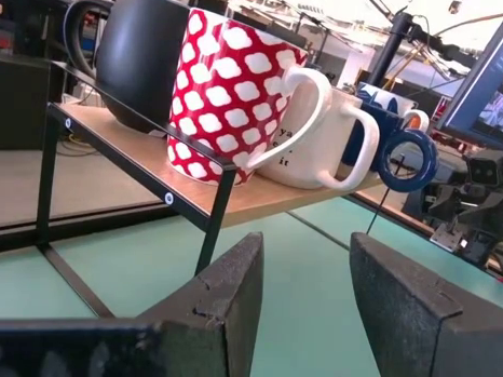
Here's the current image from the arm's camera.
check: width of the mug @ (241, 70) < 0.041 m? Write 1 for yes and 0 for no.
0
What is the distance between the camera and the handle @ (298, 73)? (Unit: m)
approx. 0.219 m
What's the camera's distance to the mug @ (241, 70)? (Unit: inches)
approx. 8.2 in
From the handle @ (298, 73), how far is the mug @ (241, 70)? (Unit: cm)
approx. 3.6 cm
